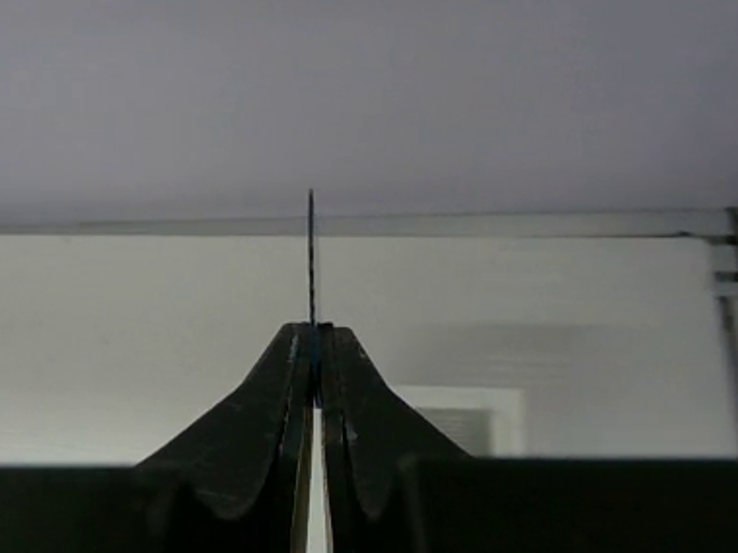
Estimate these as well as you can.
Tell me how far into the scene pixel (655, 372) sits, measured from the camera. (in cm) The depth is 52.5 cm.
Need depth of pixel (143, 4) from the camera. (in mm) The camera is 407 mm from pixel (143, 4).
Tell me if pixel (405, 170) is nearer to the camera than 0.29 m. Nope.
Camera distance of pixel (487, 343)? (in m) Around 0.544 m.
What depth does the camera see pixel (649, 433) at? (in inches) The depth is 20.1 in.
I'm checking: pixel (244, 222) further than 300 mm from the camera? Yep.
